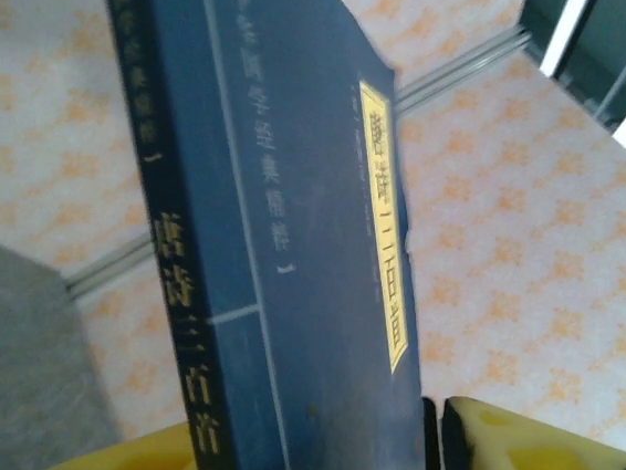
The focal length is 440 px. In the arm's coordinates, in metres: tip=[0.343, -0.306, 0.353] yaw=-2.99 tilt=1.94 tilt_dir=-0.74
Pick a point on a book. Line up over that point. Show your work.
Book: pixel (259, 96)
Going straight down, the gripper lands at: (354, 421)
Offset right in the picture ≈ -0.045 m
Offset up in the picture ≈ -0.050 m (measured in the arm's xy plane; from this camera angle, the point appears above the landing spot)
Picture right, in the arm's axes = (cos(yaw), sin(yaw)) = (cos(-2.99), sin(-2.99)) = (-0.989, -0.151)
Picture up, in the arm's axes = (-sin(yaw), cos(yaw)) = (0.151, -0.989)
Move = offset right × picture right + offset up × picture up = -0.045 × (-0.989, -0.151) + (-0.050) × (0.151, -0.989) = (0.037, 0.056) m
New position = tip + move = (0.343, -0.306) + (0.037, 0.056) = (0.380, -0.250) m
Distance to move = √(0.037² + 0.056²) = 0.067 m
Lined up before the move (within 0.02 m)? 0.067 ≥ 0.02, so no
